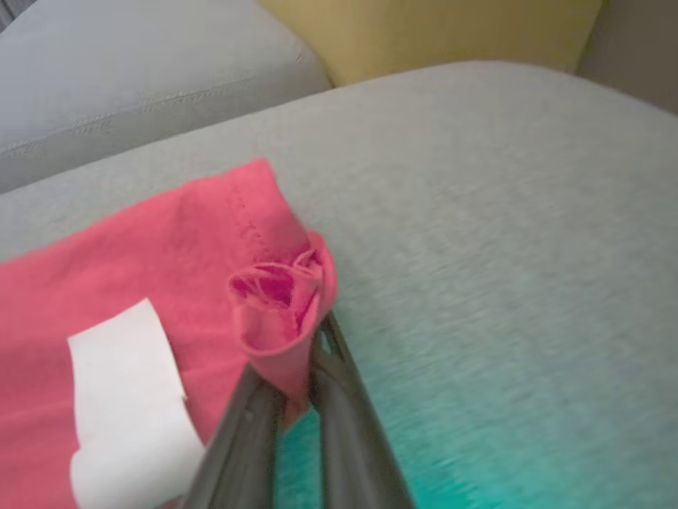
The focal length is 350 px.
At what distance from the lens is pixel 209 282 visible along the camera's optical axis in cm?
11.5

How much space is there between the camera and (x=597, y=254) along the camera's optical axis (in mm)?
137

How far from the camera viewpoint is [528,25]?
1.354 ft

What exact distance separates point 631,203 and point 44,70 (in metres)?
0.57

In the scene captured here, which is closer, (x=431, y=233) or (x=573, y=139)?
(x=431, y=233)

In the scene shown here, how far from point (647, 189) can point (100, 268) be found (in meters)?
0.23

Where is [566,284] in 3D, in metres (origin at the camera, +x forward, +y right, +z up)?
(0.127, 0.077, -0.011)

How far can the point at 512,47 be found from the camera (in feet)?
1.39

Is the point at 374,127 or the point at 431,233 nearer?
the point at 431,233

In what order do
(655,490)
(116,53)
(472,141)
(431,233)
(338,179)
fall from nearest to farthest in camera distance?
(655,490)
(431,233)
(338,179)
(472,141)
(116,53)

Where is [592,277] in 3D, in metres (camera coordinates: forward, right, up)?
(0.129, 0.087, -0.008)

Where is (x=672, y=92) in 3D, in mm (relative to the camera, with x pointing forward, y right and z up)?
(439, 382, 186)

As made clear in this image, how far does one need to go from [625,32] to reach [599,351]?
0.52 metres

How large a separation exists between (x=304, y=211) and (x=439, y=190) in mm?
61

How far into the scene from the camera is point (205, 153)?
20.8 centimetres

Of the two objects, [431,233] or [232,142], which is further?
[232,142]

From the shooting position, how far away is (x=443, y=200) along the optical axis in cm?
15.9

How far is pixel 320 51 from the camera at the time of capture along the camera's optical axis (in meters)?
0.48

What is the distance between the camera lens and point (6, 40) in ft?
1.74

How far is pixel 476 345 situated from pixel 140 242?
120mm

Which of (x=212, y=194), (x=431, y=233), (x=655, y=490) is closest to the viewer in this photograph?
(x=655, y=490)

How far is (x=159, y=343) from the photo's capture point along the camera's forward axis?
10.1cm

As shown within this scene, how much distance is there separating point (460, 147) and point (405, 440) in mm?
151
